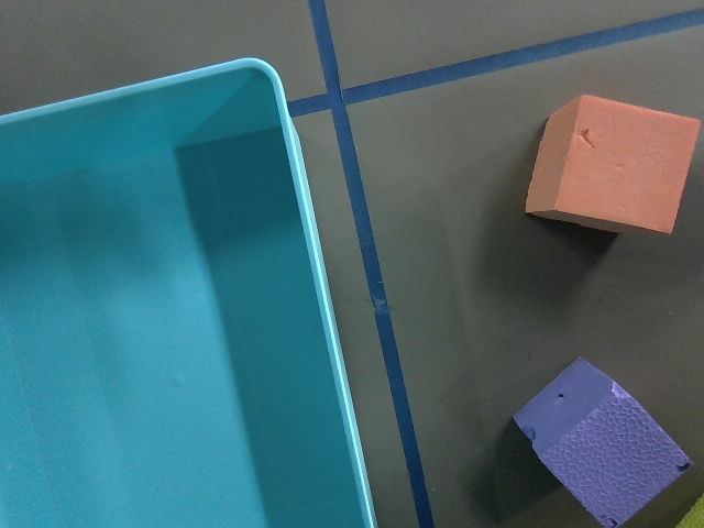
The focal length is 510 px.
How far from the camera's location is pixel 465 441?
343mm

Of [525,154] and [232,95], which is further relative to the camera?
[525,154]

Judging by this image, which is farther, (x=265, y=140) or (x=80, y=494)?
(x=80, y=494)

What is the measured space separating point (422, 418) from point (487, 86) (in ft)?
0.719

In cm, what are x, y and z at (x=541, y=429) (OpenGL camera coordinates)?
(11.3, -9.7, -30.7)

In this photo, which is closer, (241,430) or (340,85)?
(340,85)

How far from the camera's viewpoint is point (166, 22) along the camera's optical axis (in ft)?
1.068

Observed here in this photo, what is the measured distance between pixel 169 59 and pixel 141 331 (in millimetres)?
179

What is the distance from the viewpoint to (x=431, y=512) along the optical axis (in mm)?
348

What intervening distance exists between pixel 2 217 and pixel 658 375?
0.446 meters

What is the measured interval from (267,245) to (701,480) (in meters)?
0.327

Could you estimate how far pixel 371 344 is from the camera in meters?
0.339

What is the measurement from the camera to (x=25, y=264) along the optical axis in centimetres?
34.3

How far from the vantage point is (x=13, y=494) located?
35.8cm

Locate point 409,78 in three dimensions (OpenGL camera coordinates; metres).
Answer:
(0.036, 0.119, -0.323)

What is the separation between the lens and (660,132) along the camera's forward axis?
0.862ft

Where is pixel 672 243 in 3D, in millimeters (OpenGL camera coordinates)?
(204, 15, -325)

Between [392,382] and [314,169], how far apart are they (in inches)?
5.87

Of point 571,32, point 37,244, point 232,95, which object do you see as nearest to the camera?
point 232,95

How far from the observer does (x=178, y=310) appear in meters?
0.341

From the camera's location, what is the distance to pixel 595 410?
0.279m

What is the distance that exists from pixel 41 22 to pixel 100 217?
130 millimetres

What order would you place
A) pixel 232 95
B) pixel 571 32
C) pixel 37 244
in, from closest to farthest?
pixel 232 95 < pixel 571 32 < pixel 37 244
